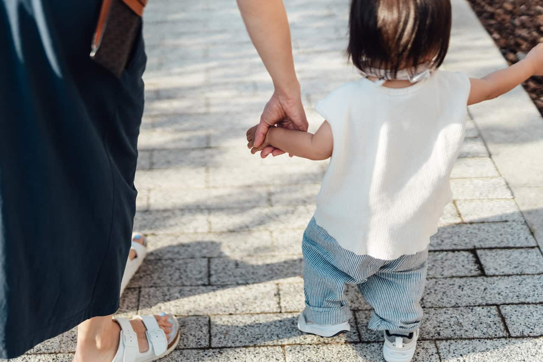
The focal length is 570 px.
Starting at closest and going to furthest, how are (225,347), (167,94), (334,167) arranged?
(334,167) < (225,347) < (167,94)

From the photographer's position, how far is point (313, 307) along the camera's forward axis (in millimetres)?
2143

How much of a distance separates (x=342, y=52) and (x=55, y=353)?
2.82 metres

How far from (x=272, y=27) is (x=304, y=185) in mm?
1383

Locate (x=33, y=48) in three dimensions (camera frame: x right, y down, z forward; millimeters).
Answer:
(-544, -303, 1312)

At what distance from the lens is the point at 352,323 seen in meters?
2.29

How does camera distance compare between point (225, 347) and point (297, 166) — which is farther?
point (297, 166)

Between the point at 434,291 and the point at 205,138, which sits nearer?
the point at 434,291

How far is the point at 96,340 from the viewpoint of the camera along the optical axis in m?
1.97

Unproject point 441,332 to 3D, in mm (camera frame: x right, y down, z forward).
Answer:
(661, 586, 2229)

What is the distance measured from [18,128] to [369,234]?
1.08 meters

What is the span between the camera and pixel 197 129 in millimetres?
3498

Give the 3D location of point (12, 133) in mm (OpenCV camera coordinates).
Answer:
(-608, -112, 1351)

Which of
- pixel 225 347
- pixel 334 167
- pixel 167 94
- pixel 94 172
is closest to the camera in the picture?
pixel 94 172

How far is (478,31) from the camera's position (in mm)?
4363

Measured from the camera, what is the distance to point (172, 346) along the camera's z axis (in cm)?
219

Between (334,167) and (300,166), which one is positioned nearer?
(334,167)

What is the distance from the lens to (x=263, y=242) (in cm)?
269

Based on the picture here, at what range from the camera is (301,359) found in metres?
2.15

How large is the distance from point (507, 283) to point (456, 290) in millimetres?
219

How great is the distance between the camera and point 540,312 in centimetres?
227

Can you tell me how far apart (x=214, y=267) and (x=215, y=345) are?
43cm

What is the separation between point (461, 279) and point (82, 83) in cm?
177
